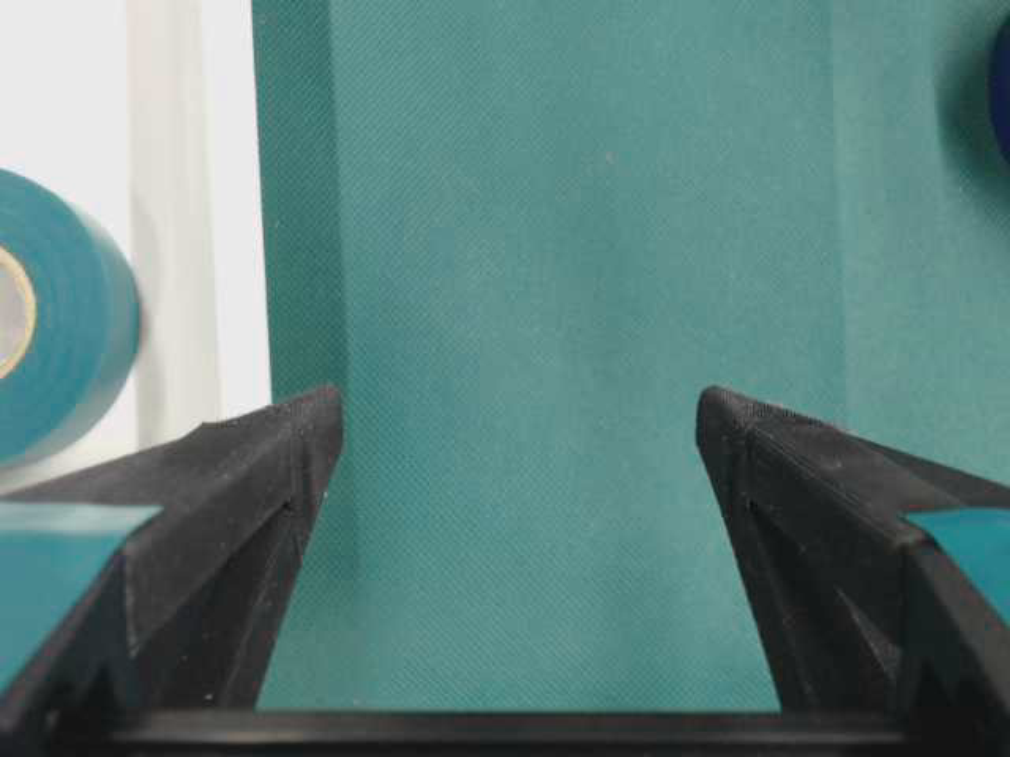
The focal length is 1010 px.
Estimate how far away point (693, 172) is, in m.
0.247
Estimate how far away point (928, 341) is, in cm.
24.3
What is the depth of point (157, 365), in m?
0.242
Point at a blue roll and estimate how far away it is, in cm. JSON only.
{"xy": [71, 314], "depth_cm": 22.4}
